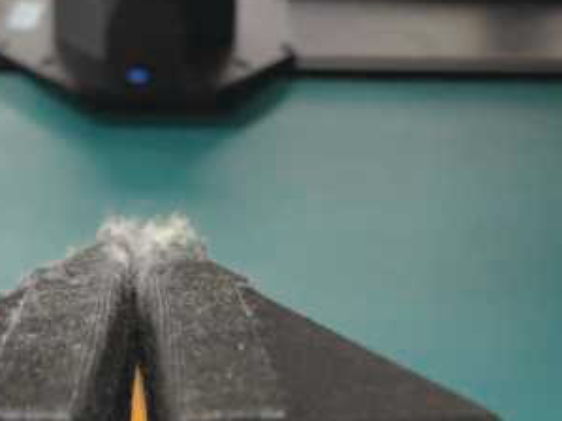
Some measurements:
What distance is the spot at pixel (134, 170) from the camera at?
700 millimetres.
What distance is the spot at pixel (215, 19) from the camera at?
750 millimetres.
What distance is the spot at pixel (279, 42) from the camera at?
790 millimetres.
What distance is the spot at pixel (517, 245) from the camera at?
668 millimetres.
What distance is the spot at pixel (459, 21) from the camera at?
886 millimetres.
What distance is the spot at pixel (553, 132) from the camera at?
779 millimetres.
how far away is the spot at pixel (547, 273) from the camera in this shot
649 millimetres.
